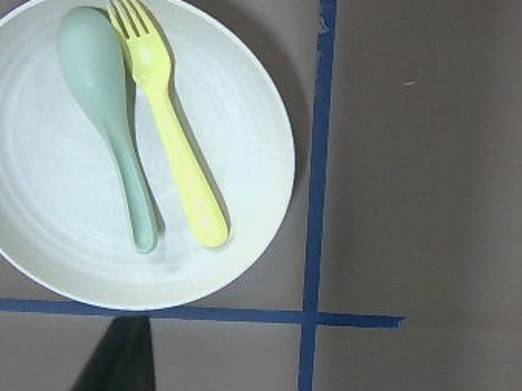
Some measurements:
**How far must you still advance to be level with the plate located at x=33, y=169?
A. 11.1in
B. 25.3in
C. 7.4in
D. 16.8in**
A.

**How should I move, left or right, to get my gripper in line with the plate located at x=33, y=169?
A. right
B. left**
B.

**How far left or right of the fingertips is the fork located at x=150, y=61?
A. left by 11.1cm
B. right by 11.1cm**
A.

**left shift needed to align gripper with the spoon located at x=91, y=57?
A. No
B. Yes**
B.

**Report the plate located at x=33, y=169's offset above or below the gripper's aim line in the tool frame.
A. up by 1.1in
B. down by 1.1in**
B.

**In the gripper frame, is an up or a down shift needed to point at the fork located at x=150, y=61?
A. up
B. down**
A.

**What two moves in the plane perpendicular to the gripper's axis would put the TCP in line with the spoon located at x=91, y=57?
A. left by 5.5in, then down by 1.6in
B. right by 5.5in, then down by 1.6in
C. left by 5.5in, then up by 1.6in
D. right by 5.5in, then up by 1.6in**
C.

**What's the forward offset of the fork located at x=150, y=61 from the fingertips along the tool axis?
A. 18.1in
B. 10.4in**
B.

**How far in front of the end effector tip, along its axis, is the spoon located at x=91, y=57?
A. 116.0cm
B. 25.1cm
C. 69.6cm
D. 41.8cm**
B.

